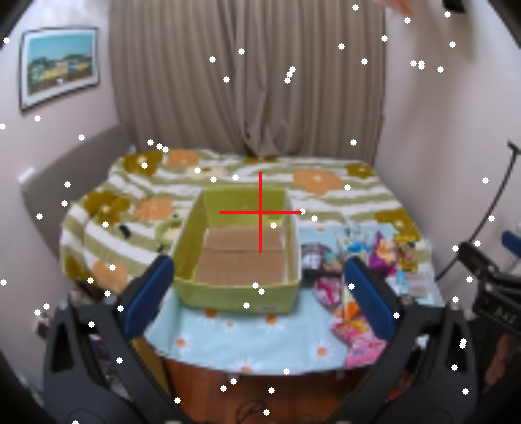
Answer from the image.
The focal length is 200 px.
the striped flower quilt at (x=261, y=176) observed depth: 48.0 inches
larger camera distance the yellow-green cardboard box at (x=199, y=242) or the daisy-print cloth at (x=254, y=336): the yellow-green cardboard box
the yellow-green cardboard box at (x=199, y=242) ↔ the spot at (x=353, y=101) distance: 59.5 inches
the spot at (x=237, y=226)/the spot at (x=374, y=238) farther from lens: the spot at (x=237, y=226)
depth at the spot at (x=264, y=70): 43.3 inches
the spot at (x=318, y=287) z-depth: 15.8 inches
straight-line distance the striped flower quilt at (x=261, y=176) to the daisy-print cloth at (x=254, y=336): 38.5 inches
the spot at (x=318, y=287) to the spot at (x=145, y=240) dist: 30.3 inches
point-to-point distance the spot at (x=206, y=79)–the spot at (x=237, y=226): 47.5 inches
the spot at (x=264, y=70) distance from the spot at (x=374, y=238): 45.8 inches
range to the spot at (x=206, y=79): 48.9 inches
